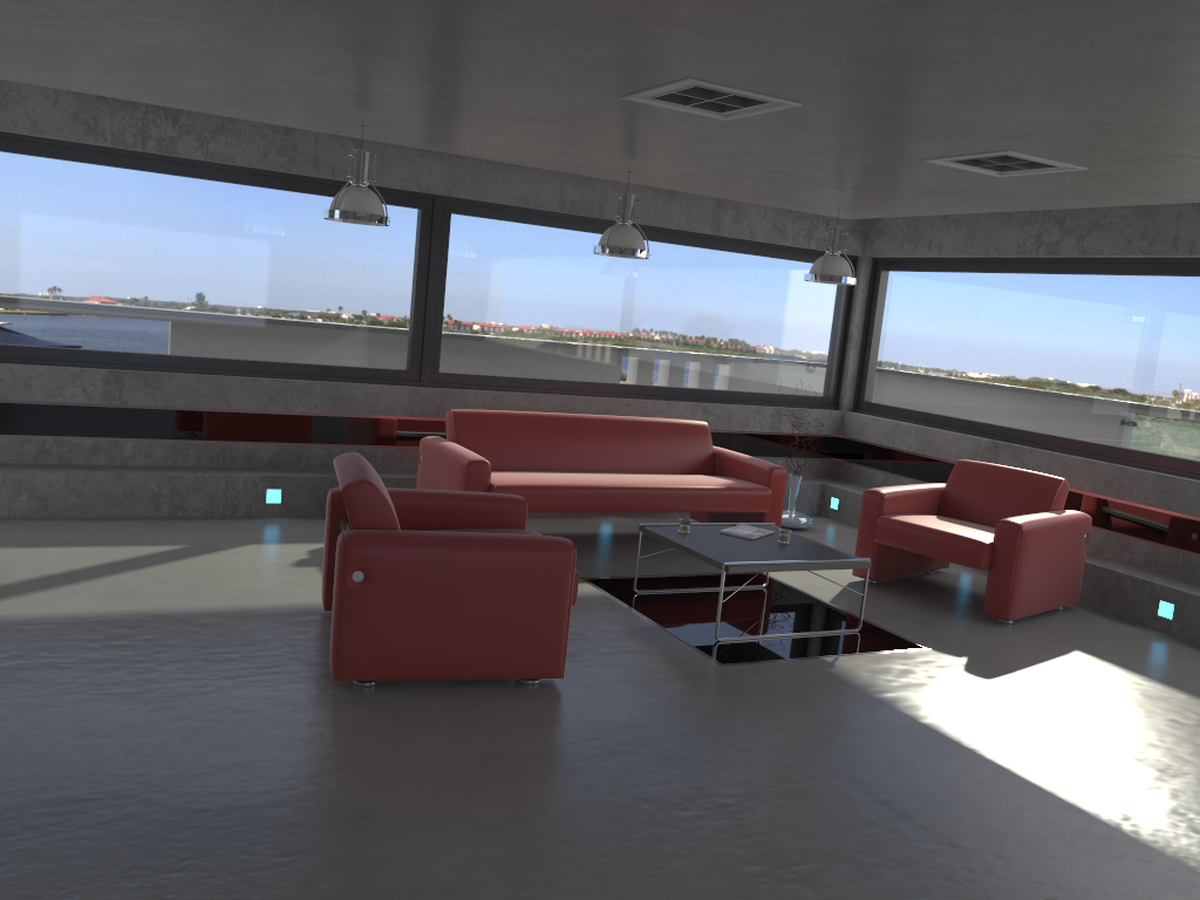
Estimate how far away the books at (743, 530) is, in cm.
648.7
